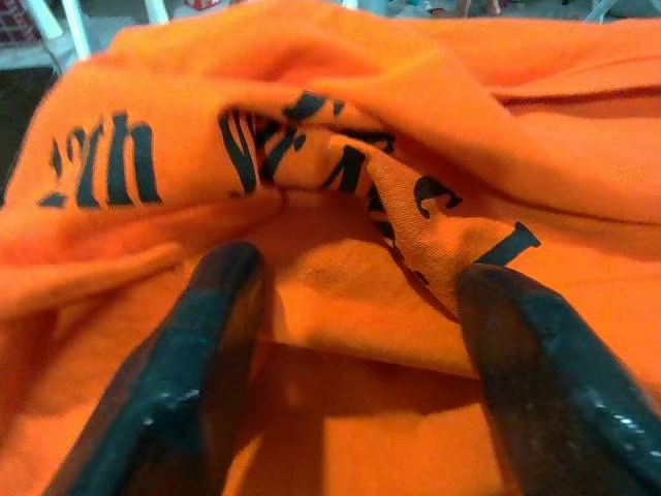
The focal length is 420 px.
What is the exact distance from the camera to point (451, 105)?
3.97 inches

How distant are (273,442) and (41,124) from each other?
0.102 metres

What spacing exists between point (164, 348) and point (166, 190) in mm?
39

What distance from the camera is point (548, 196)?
11.0 centimetres

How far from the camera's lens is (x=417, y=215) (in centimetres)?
10.2

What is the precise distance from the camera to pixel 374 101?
102 millimetres

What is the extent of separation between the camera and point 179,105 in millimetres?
88

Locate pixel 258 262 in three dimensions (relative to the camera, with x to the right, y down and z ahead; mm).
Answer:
(-17, 3, 95)

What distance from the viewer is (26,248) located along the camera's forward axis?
0.091 meters

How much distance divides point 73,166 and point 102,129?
0.036ft

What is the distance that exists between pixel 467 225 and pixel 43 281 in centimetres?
9.8

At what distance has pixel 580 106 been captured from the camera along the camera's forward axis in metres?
0.147

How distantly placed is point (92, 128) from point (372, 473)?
103 mm

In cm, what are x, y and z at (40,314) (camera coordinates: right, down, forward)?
(-6.3, 1.4, 9.0)

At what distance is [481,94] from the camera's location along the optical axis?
10.4 cm

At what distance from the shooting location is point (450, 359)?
97 mm

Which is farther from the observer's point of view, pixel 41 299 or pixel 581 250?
pixel 581 250

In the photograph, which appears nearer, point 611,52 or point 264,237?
point 264,237

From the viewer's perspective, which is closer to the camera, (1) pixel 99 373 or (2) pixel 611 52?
(1) pixel 99 373

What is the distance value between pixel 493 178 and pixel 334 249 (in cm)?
4.5

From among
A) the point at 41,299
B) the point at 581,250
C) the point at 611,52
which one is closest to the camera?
the point at 41,299

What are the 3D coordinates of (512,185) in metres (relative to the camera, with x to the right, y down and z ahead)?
(0.047, -0.016, 0.109)

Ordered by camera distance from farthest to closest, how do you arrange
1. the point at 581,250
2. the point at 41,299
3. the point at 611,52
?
the point at 611,52, the point at 581,250, the point at 41,299
